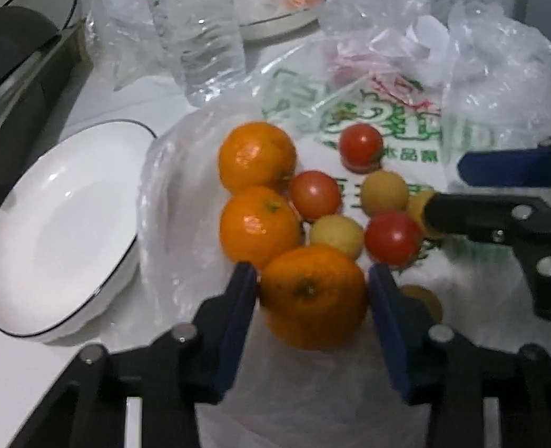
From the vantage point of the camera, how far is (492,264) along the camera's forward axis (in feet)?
0.444

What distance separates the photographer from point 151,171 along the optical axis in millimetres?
141

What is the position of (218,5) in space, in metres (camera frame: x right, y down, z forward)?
(-0.048, -0.164, 0.203)

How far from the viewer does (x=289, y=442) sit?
0.110m

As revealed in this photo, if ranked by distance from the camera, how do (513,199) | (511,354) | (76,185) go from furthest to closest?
(76,185), (513,199), (511,354)

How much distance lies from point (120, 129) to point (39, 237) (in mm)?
108

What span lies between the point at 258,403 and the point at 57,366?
5.02 inches

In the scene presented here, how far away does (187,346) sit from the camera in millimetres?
76

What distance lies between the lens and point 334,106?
222 mm

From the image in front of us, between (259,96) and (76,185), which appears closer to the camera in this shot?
(259,96)

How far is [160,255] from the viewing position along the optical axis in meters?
0.134

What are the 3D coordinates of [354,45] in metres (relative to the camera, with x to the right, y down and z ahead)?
(0.052, -0.121, 0.191)

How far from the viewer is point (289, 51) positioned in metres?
0.203

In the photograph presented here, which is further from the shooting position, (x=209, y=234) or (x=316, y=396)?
(x=209, y=234)

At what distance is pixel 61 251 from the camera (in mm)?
192

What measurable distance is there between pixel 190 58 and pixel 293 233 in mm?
176

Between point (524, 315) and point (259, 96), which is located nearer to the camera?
point (524, 315)

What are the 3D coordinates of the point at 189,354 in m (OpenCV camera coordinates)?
(-0.022, 0.033, 0.076)

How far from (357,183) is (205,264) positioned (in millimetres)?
98

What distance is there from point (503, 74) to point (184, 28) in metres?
0.250

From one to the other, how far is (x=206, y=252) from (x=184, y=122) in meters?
0.069

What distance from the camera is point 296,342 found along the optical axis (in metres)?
0.115

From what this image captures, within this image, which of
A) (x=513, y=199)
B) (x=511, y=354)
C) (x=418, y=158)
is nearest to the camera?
(x=511, y=354)
